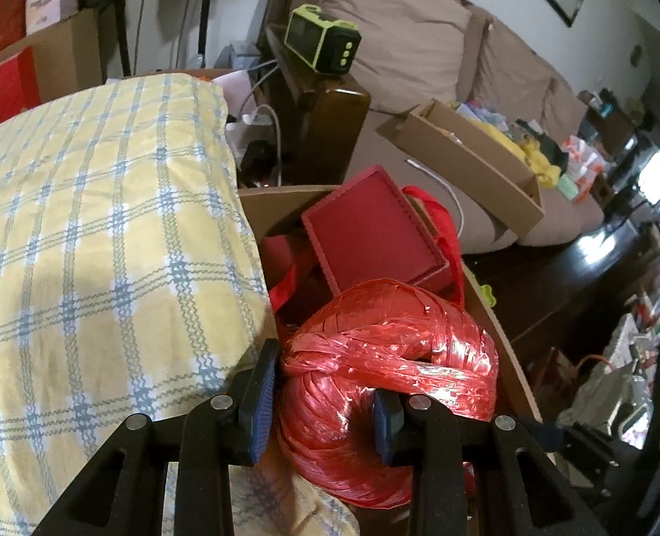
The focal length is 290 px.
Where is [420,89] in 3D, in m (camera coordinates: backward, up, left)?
(-0.695, 0.516, -0.267)

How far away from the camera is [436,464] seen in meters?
0.05

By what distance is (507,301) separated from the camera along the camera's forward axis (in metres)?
1.05

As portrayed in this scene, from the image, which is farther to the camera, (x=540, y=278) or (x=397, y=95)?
(x=540, y=278)

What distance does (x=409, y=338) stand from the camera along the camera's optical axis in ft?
0.30

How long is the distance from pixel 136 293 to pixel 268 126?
428 mm

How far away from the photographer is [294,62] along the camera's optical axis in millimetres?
379

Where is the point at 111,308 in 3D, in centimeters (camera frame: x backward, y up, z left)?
(-9.7, -1.7, 9.2)

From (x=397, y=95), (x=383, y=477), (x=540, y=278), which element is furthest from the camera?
(x=540, y=278)

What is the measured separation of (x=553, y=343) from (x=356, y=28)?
138.4 centimetres

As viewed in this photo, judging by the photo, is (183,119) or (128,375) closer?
(128,375)

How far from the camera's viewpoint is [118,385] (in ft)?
0.27

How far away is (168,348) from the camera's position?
9.5 cm

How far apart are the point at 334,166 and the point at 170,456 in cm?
40.7

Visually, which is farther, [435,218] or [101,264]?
[435,218]

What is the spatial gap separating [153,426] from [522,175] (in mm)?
895

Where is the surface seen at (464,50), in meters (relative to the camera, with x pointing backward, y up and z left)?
(-0.754, 0.797, -0.499)

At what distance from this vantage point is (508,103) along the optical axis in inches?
35.05

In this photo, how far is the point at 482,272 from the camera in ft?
3.56

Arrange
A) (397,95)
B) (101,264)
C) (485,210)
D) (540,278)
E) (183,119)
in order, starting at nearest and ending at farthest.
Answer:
(101,264) < (183,119) < (485,210) < (397,95) < (540,278)

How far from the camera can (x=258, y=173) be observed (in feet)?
1.46

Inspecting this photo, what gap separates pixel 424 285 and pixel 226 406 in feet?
0.62
